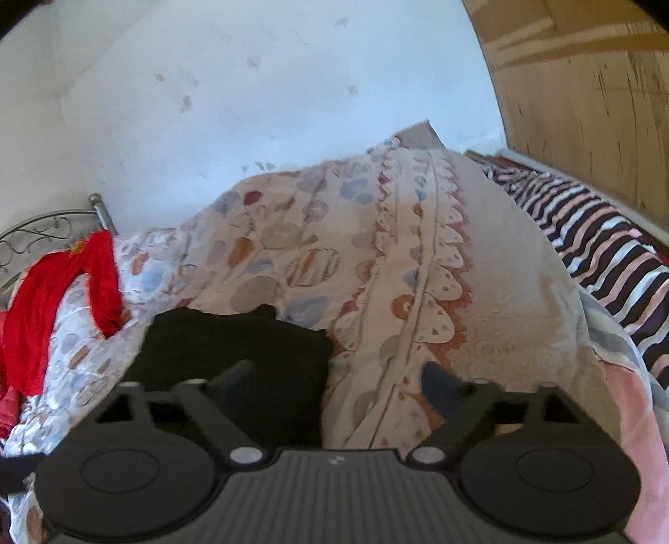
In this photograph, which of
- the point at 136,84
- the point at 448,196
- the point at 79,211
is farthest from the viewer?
the point at 79,211

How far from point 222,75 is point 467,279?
148.9 centimetres

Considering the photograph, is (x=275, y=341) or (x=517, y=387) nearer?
(x=517, y=387)

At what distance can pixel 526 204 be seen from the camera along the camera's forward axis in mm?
464

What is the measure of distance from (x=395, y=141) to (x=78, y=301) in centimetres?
112.0

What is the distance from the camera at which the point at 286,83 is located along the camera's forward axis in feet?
3.77

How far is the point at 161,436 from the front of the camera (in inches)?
2.17

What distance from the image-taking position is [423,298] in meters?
0.28

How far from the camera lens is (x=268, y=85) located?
1158 mm

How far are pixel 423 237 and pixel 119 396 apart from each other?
14.14 inches

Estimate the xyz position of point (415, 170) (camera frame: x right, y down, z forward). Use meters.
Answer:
(0.140, -0.219, 0.519)

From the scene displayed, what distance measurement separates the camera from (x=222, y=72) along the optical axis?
3.701 ft

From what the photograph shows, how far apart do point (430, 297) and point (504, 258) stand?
111 millimetres

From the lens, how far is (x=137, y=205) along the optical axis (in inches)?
61.72

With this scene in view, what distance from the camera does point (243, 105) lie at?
4.002 feet

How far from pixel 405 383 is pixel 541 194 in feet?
1.47

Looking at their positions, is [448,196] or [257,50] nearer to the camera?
[448,196]

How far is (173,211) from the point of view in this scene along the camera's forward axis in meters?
1.56

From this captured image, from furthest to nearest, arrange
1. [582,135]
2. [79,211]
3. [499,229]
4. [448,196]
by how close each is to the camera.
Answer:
[79,211], [582,135], [448,196], [499,229]

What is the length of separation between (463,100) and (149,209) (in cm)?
177.8

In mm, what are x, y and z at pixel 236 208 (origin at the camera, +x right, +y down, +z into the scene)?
(-213, -176, 614)

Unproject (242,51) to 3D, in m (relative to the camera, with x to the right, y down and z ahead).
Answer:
(-0.442, -1.113, 1.067)

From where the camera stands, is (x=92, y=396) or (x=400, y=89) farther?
(x=400, y=89)
